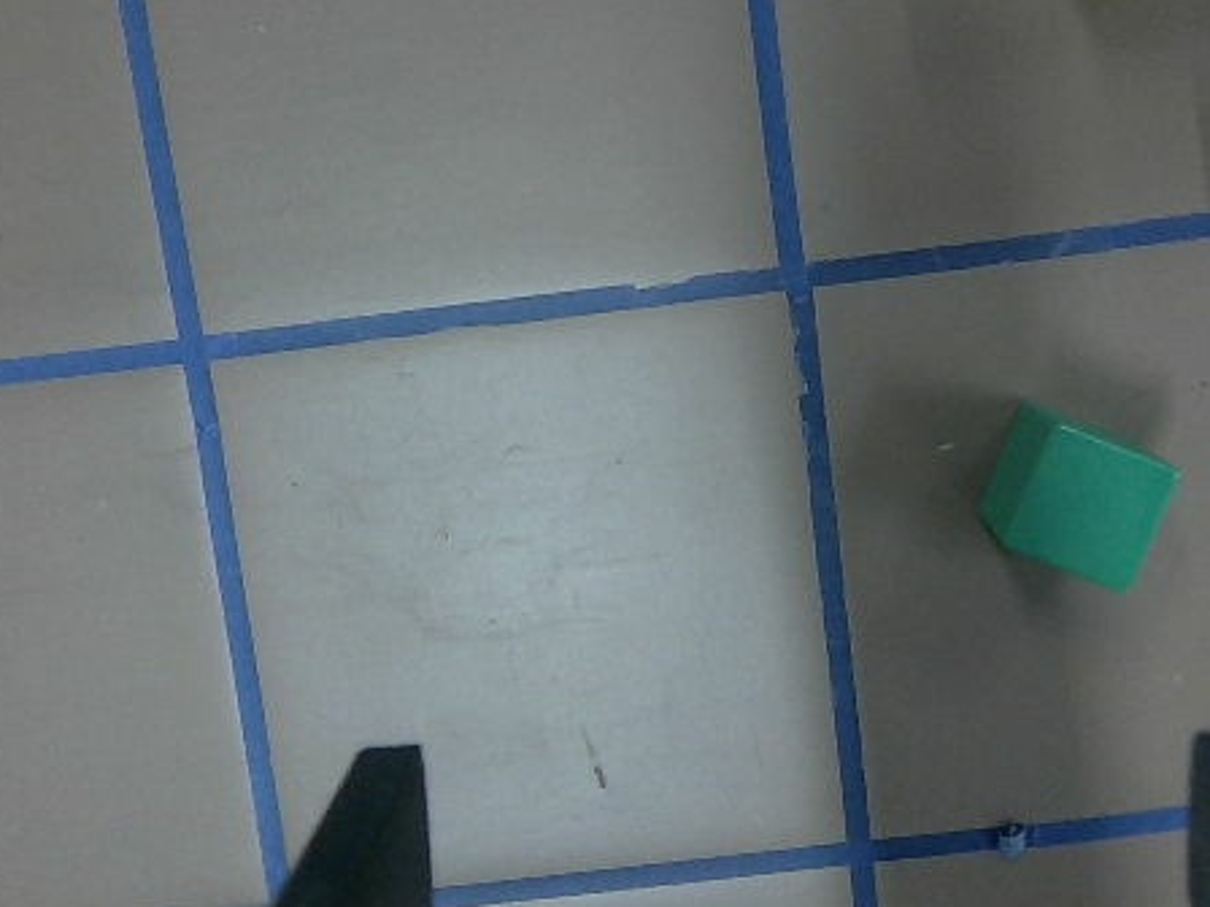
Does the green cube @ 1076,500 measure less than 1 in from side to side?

No

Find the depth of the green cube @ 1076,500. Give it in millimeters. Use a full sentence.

Along the camera's viewing axis, the green cube @ 1076,500 is 446 mm out.

